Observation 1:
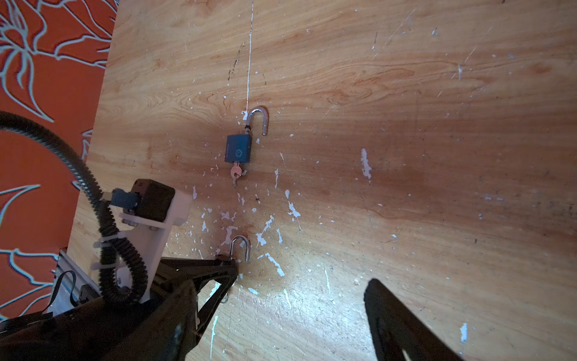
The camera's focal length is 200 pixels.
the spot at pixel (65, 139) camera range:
57.1 centimetres
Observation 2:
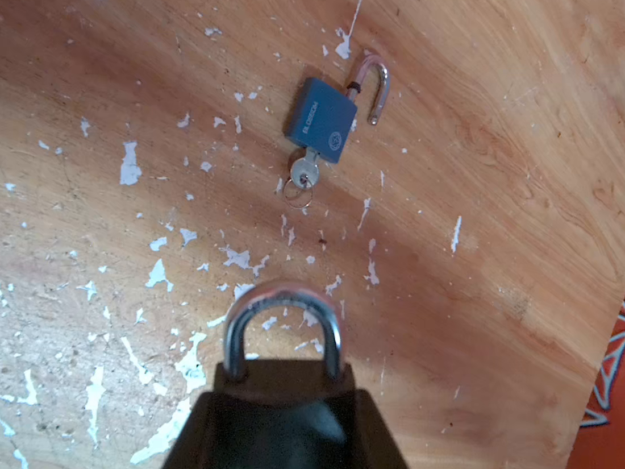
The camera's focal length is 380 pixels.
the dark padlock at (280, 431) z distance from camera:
8.6 centimetres
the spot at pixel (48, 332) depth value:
17.2 centimetres
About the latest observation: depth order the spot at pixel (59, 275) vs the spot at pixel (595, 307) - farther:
the spot at pixel (595, 307)
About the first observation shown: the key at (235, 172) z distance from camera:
27.3 centimetres
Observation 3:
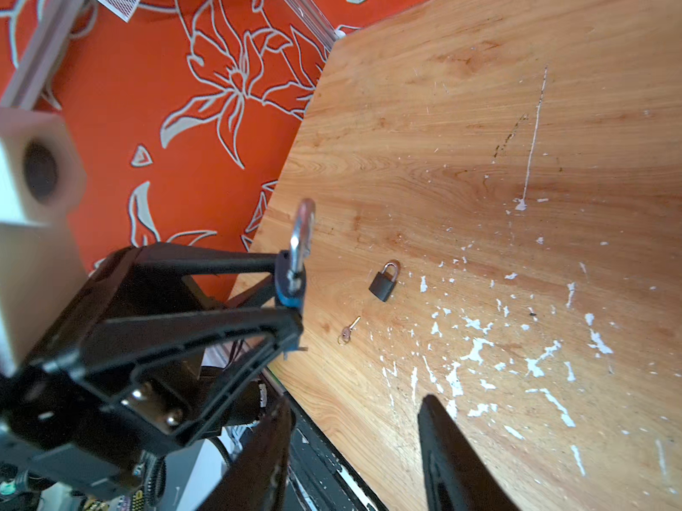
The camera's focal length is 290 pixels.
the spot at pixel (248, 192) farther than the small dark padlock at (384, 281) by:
34.8 centimetres
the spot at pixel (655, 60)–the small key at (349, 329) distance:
44.1 centimetres
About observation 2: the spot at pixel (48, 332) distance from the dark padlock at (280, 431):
14.4 centimetres
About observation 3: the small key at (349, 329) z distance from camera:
42.7 centimetres
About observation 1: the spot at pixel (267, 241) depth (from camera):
24.4 centimetres
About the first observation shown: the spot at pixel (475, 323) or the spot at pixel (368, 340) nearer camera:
the spot at pixel (475, 323)
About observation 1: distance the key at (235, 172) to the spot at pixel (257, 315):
16.5 centimetres
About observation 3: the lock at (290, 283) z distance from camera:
13.8 centimetres
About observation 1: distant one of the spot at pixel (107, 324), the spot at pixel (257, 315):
the spot at pixel (257, 315)
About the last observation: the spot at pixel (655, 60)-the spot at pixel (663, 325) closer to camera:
the spot at pixel (663, 325)
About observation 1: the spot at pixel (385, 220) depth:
18.6 centimetres
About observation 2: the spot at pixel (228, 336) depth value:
8.8 centimetres
